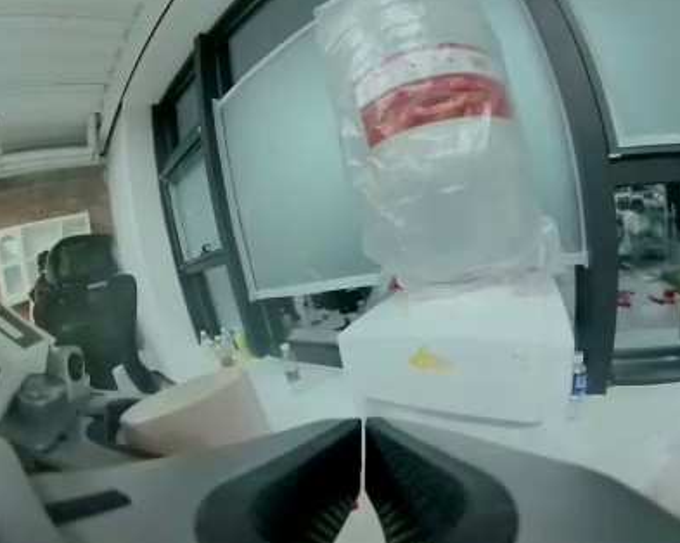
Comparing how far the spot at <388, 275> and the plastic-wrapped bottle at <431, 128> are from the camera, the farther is the spot at <388, 275>.
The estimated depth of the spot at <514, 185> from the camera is 10.2 inches.
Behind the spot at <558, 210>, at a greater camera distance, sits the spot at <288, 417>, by 11.2 inches.
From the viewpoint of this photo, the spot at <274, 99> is 45.6 inches away.
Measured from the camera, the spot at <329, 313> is 53.3 inches away.
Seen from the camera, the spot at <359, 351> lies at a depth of 13.2 inches.
